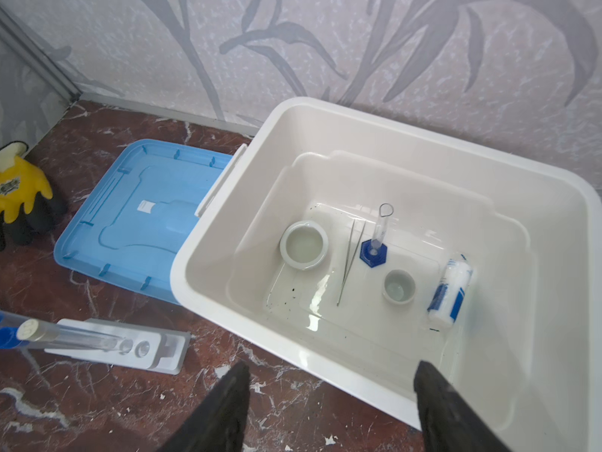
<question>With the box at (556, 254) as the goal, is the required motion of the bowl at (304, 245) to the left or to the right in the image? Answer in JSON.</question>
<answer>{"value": "right"}</answer>
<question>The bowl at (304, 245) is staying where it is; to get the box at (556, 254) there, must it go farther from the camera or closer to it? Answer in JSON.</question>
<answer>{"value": "farther"}</answer>
